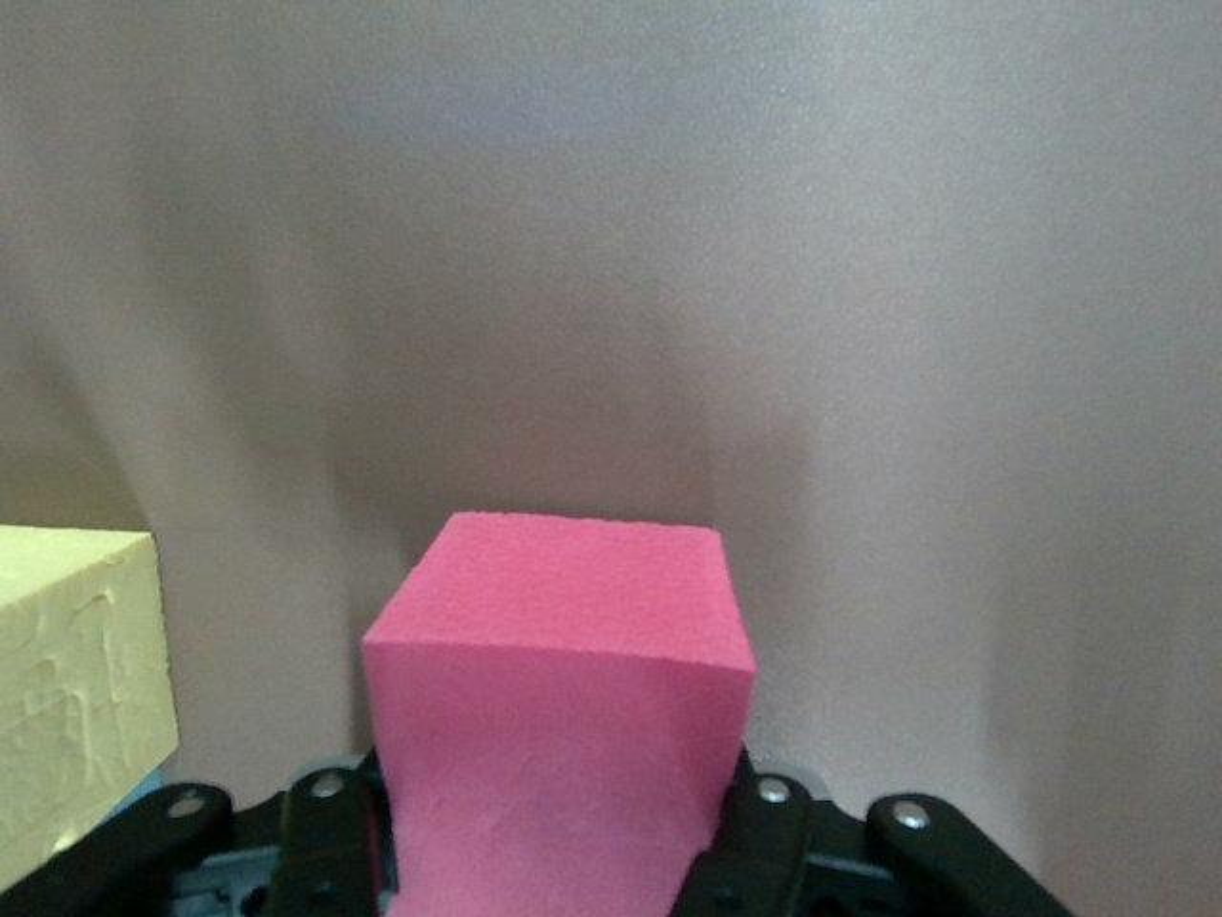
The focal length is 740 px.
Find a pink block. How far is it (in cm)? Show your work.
Pixel: (562, 663)
Opposite edges: (373, 715), (745, 715)
Apparent span = 745 - 373 = 372 px
True span ≈ 5.6 cm
Depth = focal length × true span / apparent span = 740 × 5.6 / 372 = 11.1 cm
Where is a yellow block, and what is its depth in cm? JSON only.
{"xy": [86, 702], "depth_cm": 15.8}
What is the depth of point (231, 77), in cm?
15.2
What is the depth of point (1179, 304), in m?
0.153
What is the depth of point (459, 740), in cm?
11.3
